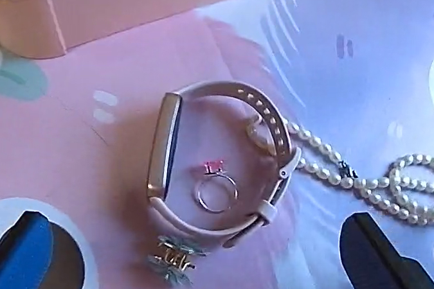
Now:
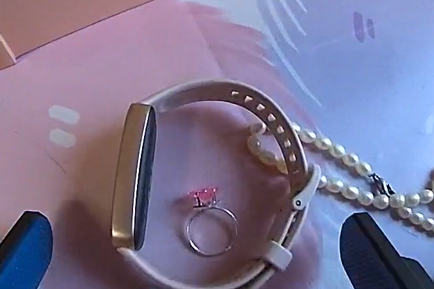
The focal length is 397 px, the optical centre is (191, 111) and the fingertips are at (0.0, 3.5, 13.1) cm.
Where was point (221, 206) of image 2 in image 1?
[225, 175]
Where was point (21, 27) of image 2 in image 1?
[76, 27]
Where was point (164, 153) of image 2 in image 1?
[184, 133]
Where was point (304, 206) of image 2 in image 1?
[287, 177]
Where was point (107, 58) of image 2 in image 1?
[141, 57]
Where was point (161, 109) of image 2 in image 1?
[186, 99]
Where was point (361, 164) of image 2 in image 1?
[333, 153]
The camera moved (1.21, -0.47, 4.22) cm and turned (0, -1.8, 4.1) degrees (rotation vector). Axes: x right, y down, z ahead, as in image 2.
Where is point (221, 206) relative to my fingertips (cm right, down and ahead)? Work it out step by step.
In image 1: (225, 175)
Lens distortion: small
With the camera's turn undone = (225, 175) rotated by (0, 1.8, -4.1) degrees = (242, 172)
Parallax in y = 172 - 206 = -34 px
Pixels from centre = 172 - 111 = 61 px
Depth = (focal length · move down - pixels from centre · move ahead) / parallax = (397 · (-0.47) - 61 · 4.22) / (-34) = (-186.59 - 257.42) / (-34) = -444.01 / (-34) = 13.1 cm
Right of the camera = (x - centre x) · depth / focal length = (221 - 191) · 13.1 / 397 = 1.0 cm
Down from the camera = (y - centre y) · depth / focal length = (206 - 111) · 13.1 / 397 = 3.1 cm
From the fingertips = (right, down, depth) - fingertips = (1.0, 3.1, 13.1) - (0.0, 3.5, 13.1) = (1.0, -0.4, 0.0) cm
Between the fingers? yes
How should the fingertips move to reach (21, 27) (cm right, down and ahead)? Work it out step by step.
In image 1: (76, 27)
Lens distortion: too large to triangulate
Depth ≈ 13.2 cm
Right of the camera ≈ -6.1 cm
Down from the camera ≈ -3.1 cm
From the fingertips = (right, down, depth) - fingertips = (-6.1, -3.1, 13.2) - (0.0, 3.5, 13.1) = (-6.1, -6.6, 0.1) cm
Between the fingers? no
